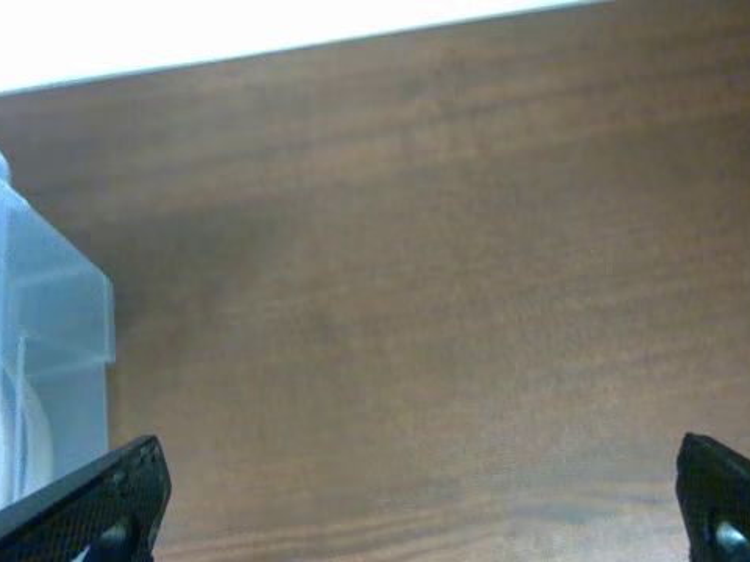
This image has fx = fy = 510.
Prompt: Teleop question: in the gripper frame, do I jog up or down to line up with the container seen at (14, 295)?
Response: down

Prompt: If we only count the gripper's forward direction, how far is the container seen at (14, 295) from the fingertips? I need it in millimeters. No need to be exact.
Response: 153

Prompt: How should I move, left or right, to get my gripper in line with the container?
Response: left

